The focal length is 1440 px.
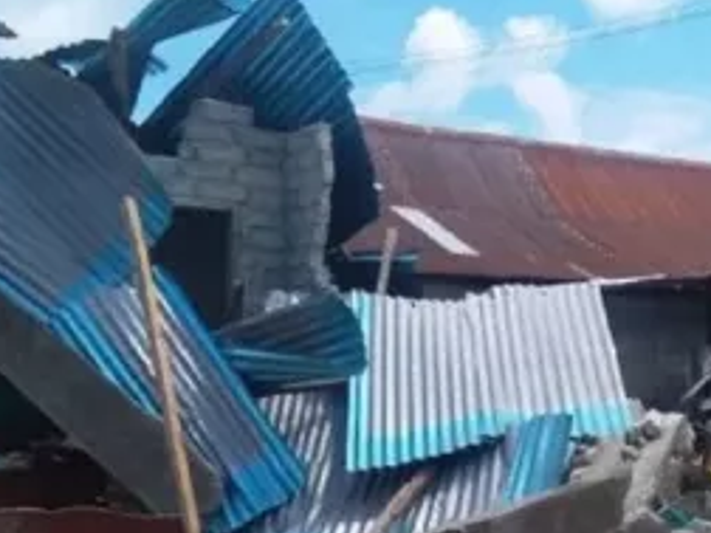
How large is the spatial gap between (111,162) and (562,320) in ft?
12.1

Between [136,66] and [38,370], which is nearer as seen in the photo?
[38,370]

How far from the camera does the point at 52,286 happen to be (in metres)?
10.2

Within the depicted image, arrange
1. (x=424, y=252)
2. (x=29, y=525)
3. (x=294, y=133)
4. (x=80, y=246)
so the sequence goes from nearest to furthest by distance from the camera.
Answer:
(x=29, y=525)
(x=80, y=246)
(x=294, y=133)
(x=424, y=252)

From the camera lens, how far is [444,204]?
2212 centimetres

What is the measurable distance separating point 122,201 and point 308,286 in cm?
299

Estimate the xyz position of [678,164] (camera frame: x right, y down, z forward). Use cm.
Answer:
(618, -194, 2742)

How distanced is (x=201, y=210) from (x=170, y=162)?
56cm

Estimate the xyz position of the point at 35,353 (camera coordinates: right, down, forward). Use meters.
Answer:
(-2.19, 0.60, 10.02)

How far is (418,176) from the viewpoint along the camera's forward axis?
2260 cm

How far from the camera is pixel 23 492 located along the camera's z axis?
10.8 m

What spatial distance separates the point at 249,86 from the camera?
13284mm

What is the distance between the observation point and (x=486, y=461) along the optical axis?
9.94 meters

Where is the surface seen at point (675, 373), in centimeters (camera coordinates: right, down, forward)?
(490, 164, 2180)

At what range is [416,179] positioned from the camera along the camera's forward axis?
22.5 m

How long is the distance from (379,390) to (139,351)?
5.72 ft

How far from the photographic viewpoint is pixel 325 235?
13239mm

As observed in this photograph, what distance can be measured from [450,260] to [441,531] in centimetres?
1141

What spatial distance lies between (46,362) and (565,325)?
4.00 metres

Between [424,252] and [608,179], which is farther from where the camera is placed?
[608,179]

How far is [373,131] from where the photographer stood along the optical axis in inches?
915

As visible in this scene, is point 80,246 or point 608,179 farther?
point 608,179

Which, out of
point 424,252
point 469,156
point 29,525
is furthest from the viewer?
point 469,156
